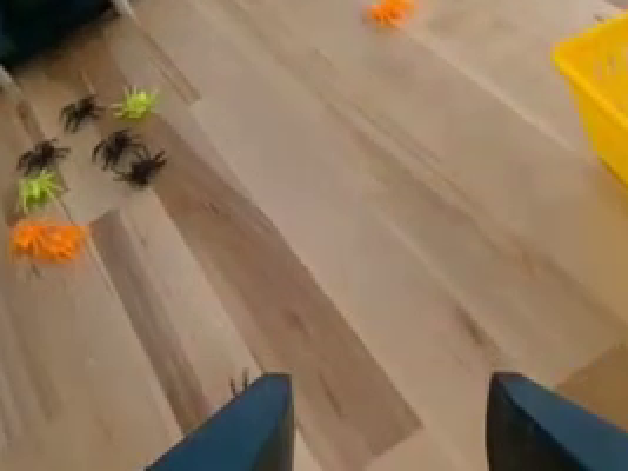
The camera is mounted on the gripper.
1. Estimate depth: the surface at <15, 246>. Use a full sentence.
The camera's distance to the surface at <15, 246> comes out to 45.9 centimeters.
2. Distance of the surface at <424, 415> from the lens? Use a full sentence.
The camera sees the surface at <424, 415> at a depth of 30.1 centimeters.
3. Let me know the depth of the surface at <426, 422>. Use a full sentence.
The camera's distance to the surface at <426, 422> comes out to 30.0 centimeters.
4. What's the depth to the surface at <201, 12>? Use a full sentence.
Along the camera's viewing axis, the surface at <201, 12> is 56.2 centimeters out.
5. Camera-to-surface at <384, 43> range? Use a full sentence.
The scene depth at the surface at <384, 43> is 46.7 centimeters.
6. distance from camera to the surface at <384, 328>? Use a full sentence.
As far as I can tell, the surface at <384, 328> is 33.5 centimeters from the camera.
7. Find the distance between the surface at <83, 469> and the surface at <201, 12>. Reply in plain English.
Straight-line distance, the surface at <83, 469> to the surface at <201, 12>: 34.8 centimeters.
